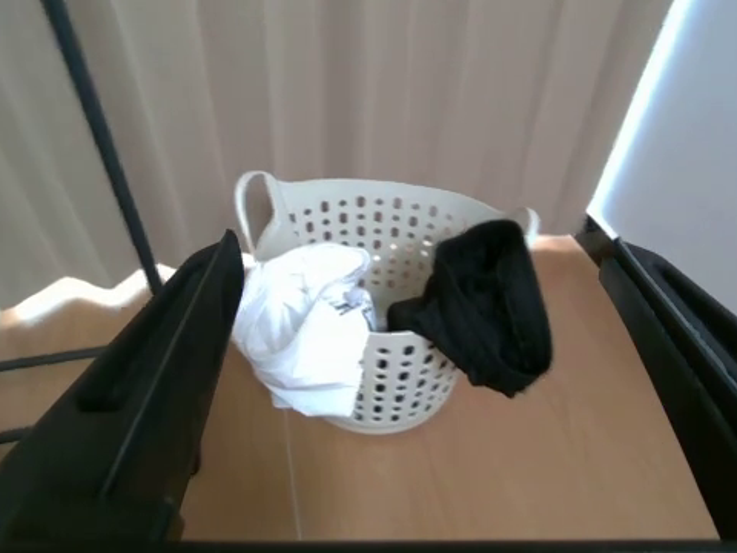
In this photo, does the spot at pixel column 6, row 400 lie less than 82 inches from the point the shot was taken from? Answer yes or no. Yes
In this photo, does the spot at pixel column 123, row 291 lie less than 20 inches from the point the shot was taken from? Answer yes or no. No
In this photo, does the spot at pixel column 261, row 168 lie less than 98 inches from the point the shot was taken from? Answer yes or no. Yes
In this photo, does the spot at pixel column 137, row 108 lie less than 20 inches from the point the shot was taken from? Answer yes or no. No
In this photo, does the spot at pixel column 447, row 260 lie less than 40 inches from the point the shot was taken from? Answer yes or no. Yes
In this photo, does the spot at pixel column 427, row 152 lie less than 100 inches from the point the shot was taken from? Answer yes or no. Yes
